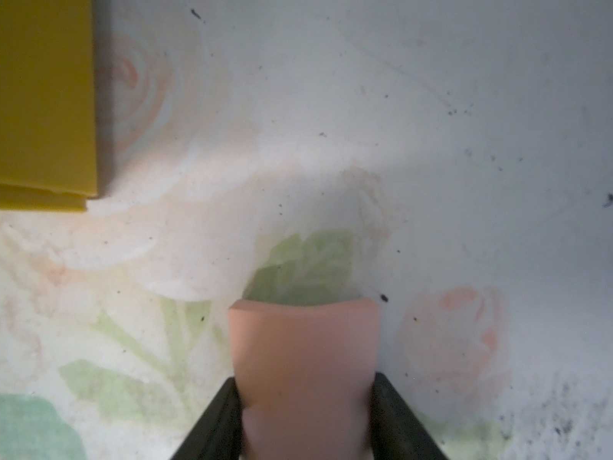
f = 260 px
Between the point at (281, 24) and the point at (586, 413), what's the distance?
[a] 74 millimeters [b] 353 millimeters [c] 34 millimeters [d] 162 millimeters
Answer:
[d] 162 millimeters
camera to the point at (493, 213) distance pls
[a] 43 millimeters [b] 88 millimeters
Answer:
[b] 88 millimeters
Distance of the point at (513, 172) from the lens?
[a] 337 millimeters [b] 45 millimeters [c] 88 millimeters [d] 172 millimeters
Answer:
[c] 88 millimeters
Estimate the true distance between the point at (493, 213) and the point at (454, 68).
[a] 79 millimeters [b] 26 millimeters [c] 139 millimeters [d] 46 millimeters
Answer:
[d] 46 millimeters
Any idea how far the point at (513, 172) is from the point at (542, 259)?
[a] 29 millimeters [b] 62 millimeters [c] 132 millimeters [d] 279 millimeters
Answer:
[a] 29 millimeters
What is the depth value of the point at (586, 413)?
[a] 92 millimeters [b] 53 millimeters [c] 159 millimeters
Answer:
[a] 92 millimeters
